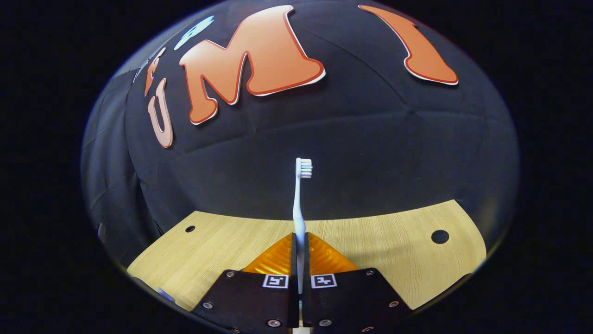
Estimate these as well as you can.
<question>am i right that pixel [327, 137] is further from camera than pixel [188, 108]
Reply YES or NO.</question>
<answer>NO.</answer>
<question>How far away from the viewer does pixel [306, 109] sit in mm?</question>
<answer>257</answer>
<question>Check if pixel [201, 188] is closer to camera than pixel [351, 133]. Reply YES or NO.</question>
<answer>NO.</answer>
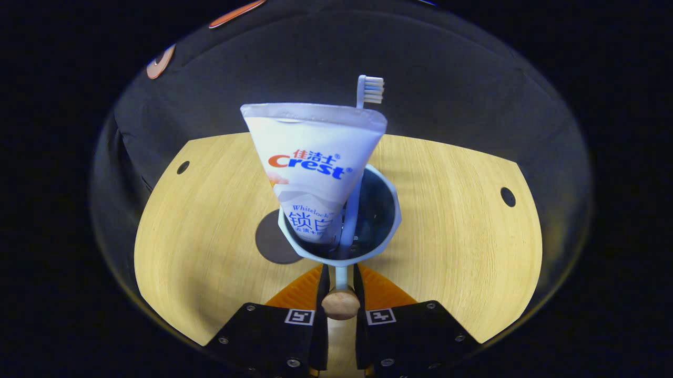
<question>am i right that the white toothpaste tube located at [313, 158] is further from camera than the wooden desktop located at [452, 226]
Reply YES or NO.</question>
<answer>NO.</answer>
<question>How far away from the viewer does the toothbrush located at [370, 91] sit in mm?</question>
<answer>82</answer>
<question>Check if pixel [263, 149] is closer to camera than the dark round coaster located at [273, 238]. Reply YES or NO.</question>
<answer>YES.</answer>
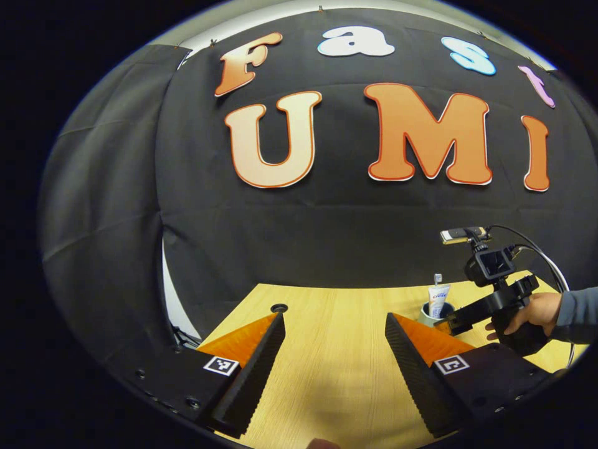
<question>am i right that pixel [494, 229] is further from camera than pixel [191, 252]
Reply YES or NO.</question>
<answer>NO.</answer>
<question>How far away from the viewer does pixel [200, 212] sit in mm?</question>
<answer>697</answer>
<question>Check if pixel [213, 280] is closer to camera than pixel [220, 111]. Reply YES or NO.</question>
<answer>NO.</answer>
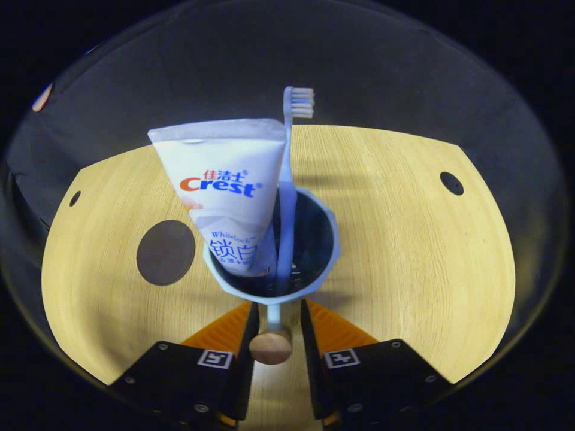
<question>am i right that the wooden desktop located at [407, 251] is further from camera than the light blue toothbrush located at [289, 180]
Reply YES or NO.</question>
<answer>YES.</answer>
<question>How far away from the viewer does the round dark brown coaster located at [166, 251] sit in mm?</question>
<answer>202</answer>
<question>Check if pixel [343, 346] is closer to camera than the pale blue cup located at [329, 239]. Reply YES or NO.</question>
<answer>YES.</answer>
